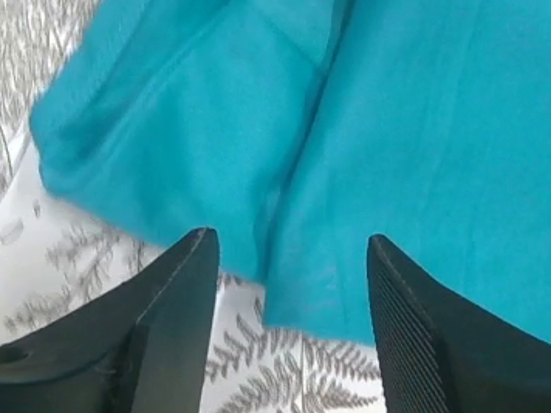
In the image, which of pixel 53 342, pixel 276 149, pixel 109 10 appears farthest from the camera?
pixel 276 149

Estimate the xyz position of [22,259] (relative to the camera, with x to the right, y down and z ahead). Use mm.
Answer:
(-87, 18, 211)

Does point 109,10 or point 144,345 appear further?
point 109,10

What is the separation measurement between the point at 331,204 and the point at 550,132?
0.097 meters

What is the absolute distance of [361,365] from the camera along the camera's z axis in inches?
10.43

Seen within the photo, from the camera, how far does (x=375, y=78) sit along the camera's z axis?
0.217 meters

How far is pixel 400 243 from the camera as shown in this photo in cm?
23.4

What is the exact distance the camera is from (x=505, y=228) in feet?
0.815

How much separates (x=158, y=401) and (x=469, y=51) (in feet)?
0.599

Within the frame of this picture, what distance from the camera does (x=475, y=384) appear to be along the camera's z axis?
0.201 feet

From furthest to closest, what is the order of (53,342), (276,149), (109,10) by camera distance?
(276,149) > (109,10) > (53,342)

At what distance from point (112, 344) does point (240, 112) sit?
0.149 metres

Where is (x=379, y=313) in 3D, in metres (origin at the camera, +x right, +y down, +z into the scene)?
(0.021, 0.021, 0.122)

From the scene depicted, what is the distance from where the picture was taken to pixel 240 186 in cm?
22.3

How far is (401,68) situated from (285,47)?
0.141ft

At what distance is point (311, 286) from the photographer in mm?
220

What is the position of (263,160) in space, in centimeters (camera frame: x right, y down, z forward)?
(-0.4, -1.7, 22.4)

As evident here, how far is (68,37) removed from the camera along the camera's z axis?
0.673 feet

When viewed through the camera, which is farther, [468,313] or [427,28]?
[427,28]

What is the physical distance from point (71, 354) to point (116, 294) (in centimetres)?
2.6

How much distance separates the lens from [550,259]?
0.848 feet

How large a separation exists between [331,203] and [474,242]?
0.221ft

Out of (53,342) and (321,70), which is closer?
(53,342)
